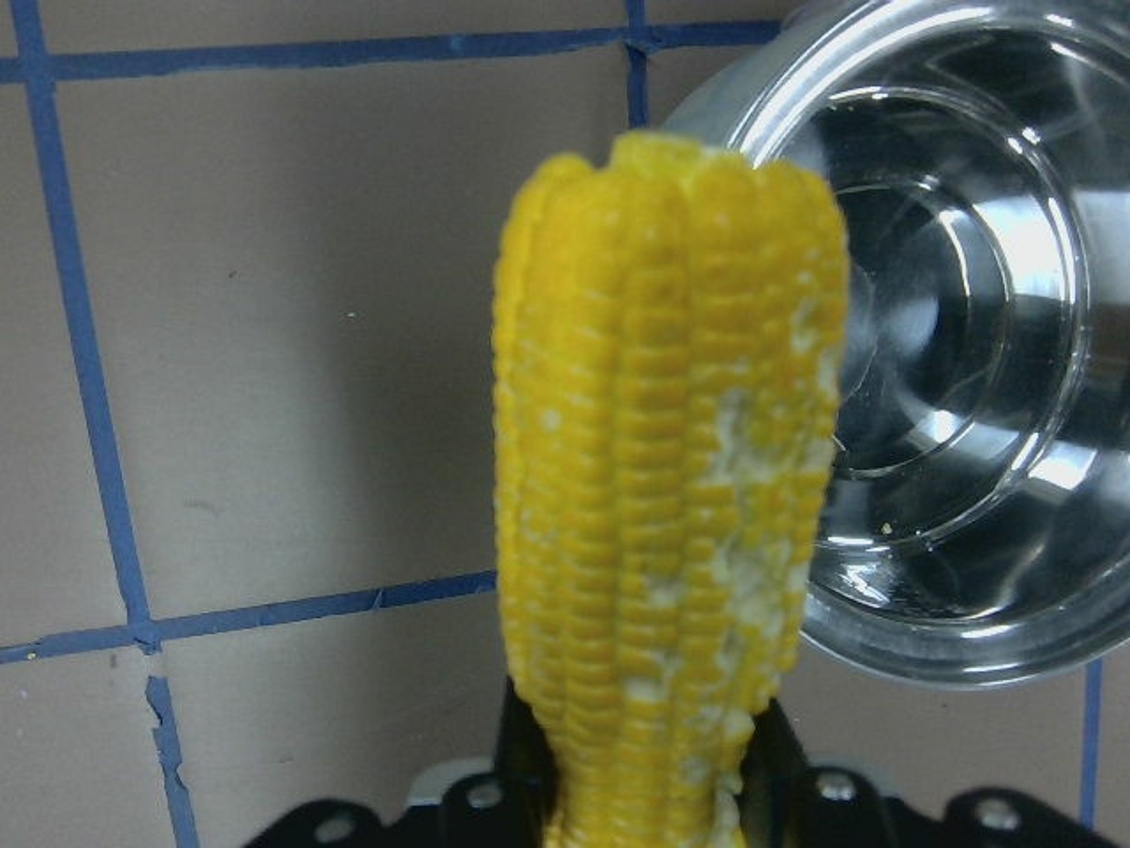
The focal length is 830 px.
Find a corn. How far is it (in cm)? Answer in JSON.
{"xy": [673, 281], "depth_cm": 10.4}
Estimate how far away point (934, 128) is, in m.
0.34
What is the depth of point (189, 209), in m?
0.33
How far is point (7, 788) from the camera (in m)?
0.38
